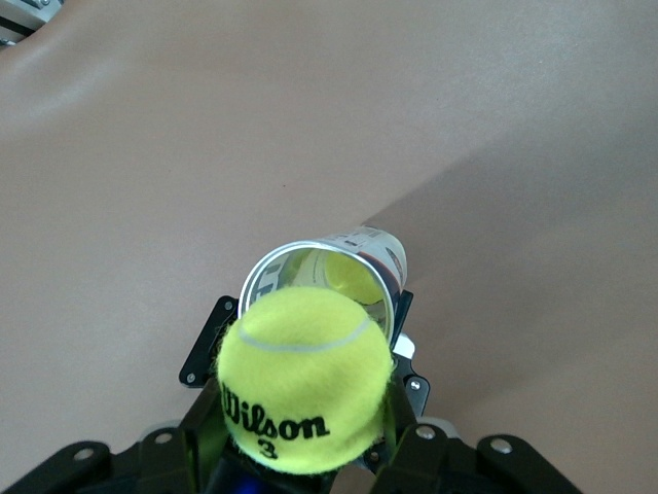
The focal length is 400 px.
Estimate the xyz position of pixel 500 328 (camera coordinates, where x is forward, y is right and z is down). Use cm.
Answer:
(37.8, 16.1, 7.6)

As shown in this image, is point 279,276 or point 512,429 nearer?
point 279,276

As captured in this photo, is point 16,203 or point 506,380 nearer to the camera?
point 506,380

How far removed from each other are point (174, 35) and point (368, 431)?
0.400 metres

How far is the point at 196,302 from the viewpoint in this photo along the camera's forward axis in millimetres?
421

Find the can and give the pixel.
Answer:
(382, 260)

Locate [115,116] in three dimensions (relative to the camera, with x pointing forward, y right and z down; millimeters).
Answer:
(402, -220, -134)

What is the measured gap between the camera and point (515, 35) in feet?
1.104

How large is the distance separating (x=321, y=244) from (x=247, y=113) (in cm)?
25.0

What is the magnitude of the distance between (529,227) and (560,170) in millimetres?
56

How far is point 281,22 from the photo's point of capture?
36.4 cm

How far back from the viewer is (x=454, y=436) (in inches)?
4.68

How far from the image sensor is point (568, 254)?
1.174 feet

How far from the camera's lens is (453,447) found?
0.112 m

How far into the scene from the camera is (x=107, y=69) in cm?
39.5

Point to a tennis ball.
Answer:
(305, 380)

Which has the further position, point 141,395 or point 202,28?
point 141,395

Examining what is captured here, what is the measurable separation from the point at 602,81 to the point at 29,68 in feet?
1.798

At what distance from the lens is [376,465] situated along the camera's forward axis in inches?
8.03
